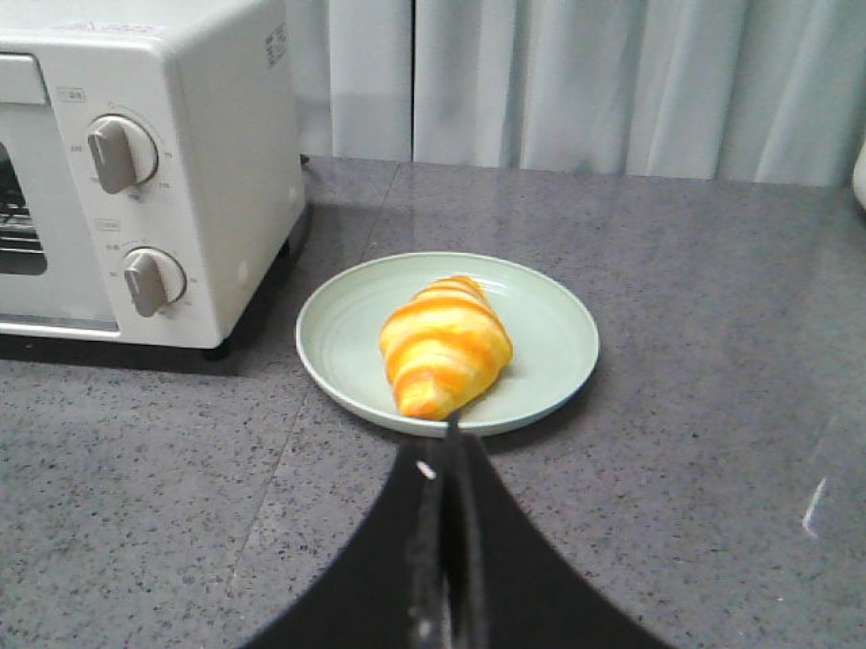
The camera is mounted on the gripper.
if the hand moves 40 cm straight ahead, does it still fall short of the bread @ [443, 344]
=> No
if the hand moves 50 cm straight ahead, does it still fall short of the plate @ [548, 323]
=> No
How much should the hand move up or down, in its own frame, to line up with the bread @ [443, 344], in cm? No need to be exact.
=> down: 8
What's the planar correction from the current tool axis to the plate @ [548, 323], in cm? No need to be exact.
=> right: 8, then down: 10
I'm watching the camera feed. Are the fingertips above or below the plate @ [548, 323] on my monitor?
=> Below
